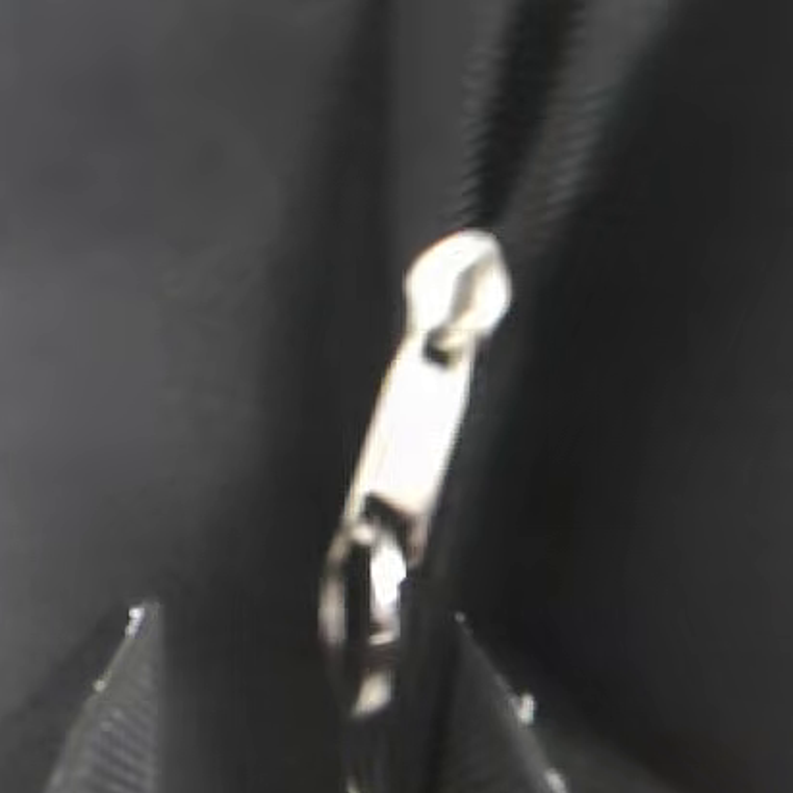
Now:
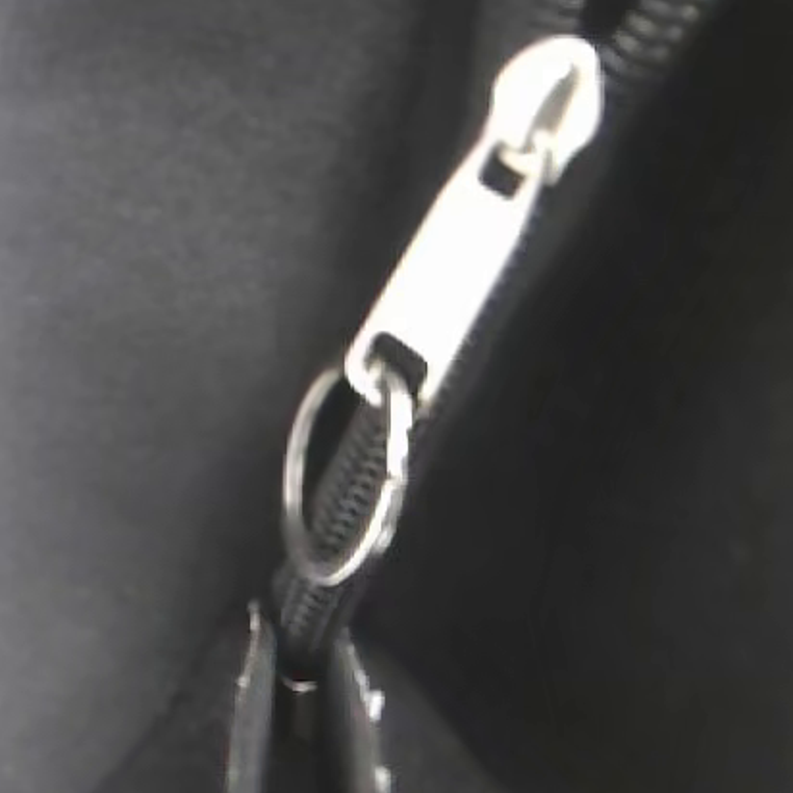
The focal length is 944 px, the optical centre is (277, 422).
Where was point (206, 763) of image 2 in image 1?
on the gripper
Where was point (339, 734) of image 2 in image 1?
on the gripper
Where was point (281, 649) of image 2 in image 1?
on the gripper
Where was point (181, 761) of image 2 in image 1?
on the gripper
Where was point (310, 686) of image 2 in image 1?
on the gripper
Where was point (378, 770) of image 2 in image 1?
on the gripper
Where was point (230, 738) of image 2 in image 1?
on the gripper
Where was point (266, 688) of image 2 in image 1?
on the gripper
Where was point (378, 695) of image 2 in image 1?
on the gripper
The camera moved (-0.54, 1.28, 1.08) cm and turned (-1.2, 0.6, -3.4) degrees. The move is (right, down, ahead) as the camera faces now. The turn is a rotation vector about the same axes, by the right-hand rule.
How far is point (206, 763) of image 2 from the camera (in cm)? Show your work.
In image 1: it moves with the camera, so can't triangulate
Depth ≈ 8.1 cm
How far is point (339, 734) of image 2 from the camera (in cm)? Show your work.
In image 1: it moves with the camera, so can't triangulate
Depth ≈ 9.0 cm
